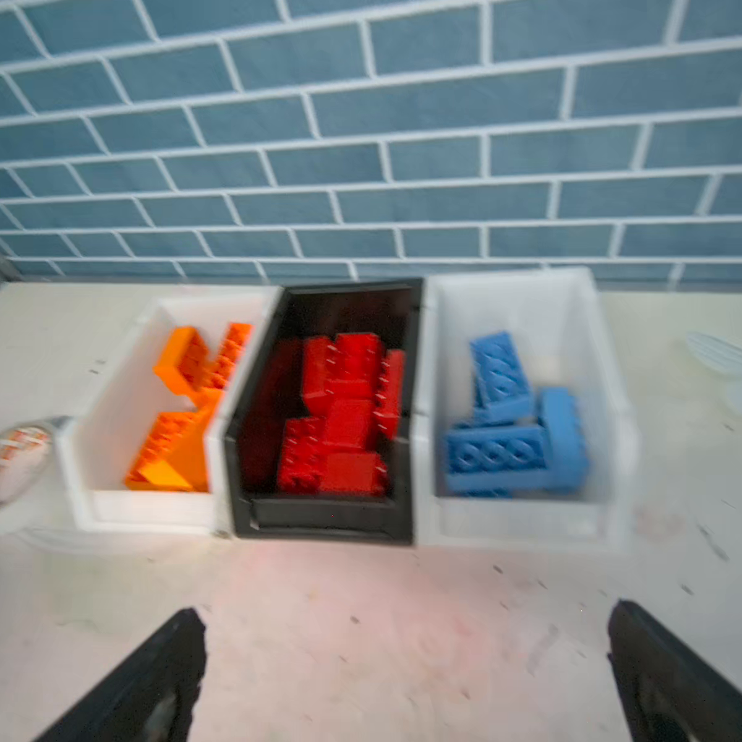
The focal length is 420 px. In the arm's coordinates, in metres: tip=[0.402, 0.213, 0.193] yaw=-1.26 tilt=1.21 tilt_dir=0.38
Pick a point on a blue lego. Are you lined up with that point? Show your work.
Blue lego: pixel (503, 397)
Going straight down, the gripper lands at: (449, 721)
Gap right in the image ≈ 0.053 m
Gap up in the image ≈ 0.164 m
Image right, in the arm's axes = (cos(yaw), sin(yaw)) = (cos(-1.26), sin(-1.26)) = (0.306, -0.952)
Image up, in the arm's axes = (-sin(yaw), cos(yaw)) = (0.952, 0.306)
Move = gap right × image right + gap up × image up = 0.053 × (0.306, -0.952) + 0.164 × (0.952, 0.306) = (0.172, 0.000) m
Target = tip + move = (0.402, 0.213) + (0.172, 0.000) = (0.574, 0.213) m
Distance to move = √(0.172² + 0.000²) = 0.172 m
Lined up (within 0.02 m)? 0.172 ≥ 0.02, so no
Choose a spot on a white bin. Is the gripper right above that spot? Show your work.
White bin: pixel (544, 305)
Going straight down, the gripper lands at: (449, 721)
Gap right in the image ≈ 0.097 m
Gap up in the image ≈ 0.240 m
Image right, in the arm's axes = (cos(yaw), sin(yaw)) = (cos(-1.26), sin(-1.26)) = (0.306, -0.952)
Image up, in the arm's axes = (-sin(yaw), cos(yaw)) = (0.952, 0.306)
Move = gap right × image right + gap up × image up = 0.097 × (0.306, -0.952) + 0.240 × (0.952, 0.306) = (0.258, -0.019) m
Target = tip + move = (0.402, 0.213) + (0.258, -0.019) = (0.660, 0.194) m
Distance to move = √(0.258² + (-0.019)²) = 0.259 m
Lined up (within 0.02 m)? 0.259 ≥ 0.02, so no
